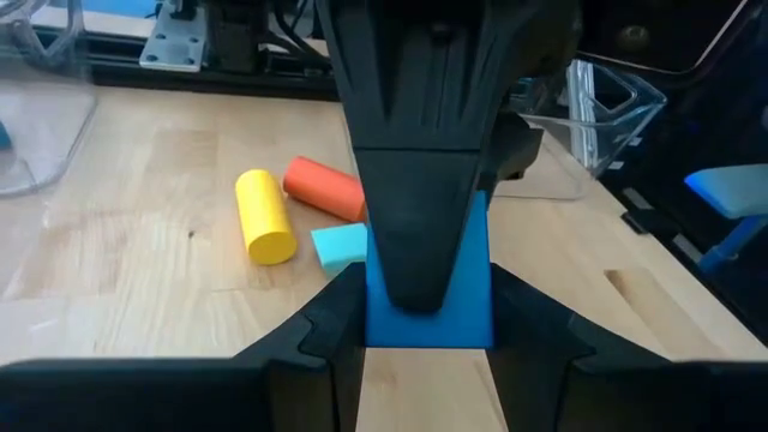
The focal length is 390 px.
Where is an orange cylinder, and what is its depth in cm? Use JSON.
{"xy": [318, 185], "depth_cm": 27.0}
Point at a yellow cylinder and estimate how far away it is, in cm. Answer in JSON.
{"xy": [268, 234], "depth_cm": 22.3}
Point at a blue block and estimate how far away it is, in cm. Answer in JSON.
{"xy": [460, 328], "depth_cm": 8.6}
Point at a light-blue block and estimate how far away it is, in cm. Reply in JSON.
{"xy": [340, 241], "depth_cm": 24.2}
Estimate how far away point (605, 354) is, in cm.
6.0
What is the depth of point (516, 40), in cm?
8.0
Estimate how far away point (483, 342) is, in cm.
8.5
